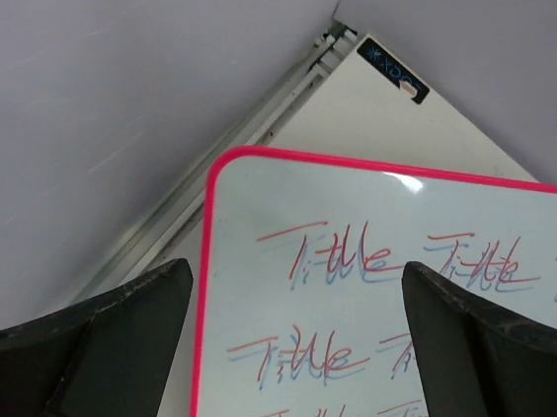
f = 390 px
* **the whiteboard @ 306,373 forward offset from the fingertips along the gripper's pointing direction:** 0.021m
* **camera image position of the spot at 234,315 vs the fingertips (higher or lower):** lower
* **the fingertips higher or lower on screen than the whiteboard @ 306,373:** higher
